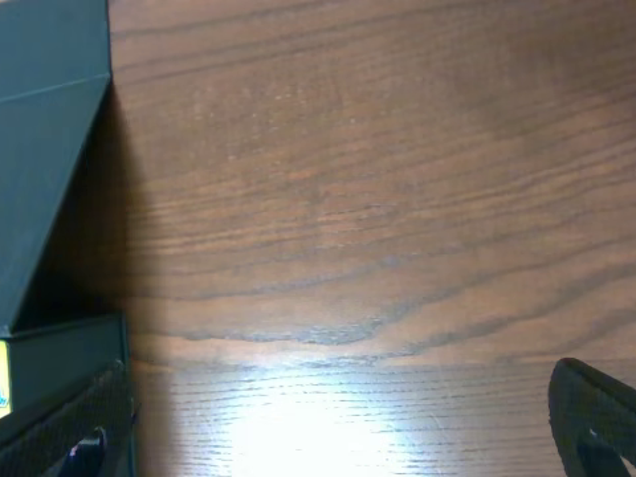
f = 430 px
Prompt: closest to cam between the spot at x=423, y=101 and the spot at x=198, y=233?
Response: spot at x=423, y=101

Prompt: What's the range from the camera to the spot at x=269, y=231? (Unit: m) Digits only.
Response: 0.267

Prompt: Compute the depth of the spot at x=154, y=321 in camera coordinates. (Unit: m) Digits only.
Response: 0.295

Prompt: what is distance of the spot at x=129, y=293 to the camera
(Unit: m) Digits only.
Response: 0.301

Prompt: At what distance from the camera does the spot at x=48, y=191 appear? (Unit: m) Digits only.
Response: 0.268

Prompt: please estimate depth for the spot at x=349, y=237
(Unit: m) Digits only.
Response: 0.251

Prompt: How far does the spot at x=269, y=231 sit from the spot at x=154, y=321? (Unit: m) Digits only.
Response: 0.105

